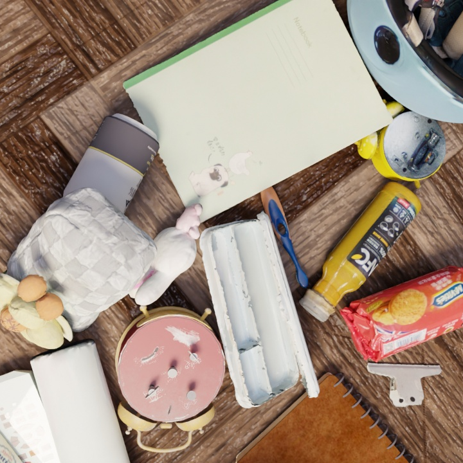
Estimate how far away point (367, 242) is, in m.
0.681
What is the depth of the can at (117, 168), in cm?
62.9
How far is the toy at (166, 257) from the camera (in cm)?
64.2
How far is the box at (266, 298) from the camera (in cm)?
64.7
